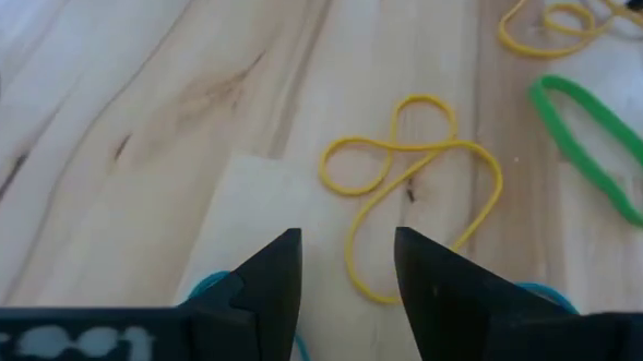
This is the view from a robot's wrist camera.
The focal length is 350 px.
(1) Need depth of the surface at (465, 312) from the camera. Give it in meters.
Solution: 0.066
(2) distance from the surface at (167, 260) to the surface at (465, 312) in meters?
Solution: 0.099
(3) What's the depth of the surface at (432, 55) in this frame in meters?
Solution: 0.171
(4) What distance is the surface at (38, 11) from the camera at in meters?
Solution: 0.179
